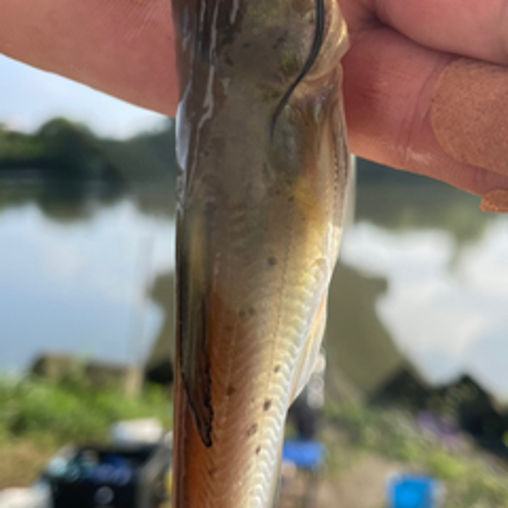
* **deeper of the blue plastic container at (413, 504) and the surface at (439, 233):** The surface at (439, 233).
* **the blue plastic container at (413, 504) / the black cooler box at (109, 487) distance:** 3.3 ft.
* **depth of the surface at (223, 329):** 2.7 ft.
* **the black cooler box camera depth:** 11.8 ft.
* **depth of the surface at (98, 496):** 11.8 ft.
